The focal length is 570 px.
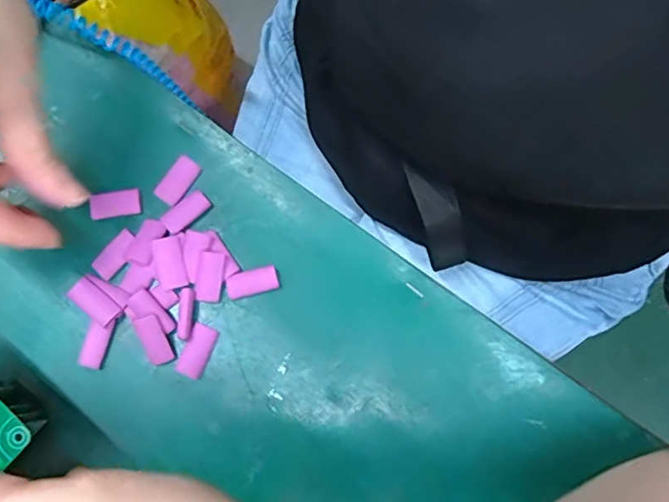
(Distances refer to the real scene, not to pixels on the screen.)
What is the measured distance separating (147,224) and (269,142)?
0.215 meters

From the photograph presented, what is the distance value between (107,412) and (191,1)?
58.4 cm

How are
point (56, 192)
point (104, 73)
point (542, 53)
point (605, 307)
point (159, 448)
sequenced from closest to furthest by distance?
point (542, 53)
point (56, 192)
point (159, 448)
point (104, 73)
point (605, 307)

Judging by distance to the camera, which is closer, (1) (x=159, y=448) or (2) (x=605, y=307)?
(1) (x=159, y=448)

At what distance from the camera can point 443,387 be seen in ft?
0.903

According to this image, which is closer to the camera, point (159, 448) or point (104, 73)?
point (159, 448)

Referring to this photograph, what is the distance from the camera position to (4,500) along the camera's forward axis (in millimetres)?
146

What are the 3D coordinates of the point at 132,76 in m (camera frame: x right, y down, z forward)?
(-0.110, -0.095, 0.307)

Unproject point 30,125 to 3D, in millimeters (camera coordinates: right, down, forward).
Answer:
(-119, -49, 219)

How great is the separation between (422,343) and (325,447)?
67 millimetres

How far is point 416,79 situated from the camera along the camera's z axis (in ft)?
0.820

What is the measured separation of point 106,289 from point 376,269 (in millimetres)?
133

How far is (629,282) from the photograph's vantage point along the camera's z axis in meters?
0.446

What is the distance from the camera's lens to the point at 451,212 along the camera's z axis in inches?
14.33

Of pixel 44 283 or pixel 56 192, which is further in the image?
pixel 44 283

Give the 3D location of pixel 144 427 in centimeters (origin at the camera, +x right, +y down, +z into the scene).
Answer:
(-9.1, 8.5, 26.9)

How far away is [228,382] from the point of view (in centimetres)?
27.4

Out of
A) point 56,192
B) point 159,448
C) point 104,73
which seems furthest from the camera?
point 104,73

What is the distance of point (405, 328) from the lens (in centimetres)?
28.0

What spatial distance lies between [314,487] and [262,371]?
58 millimetres

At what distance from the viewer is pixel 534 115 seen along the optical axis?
7.96 inches

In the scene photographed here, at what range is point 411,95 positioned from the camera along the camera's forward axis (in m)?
0.267

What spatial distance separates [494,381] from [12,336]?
23.6cm
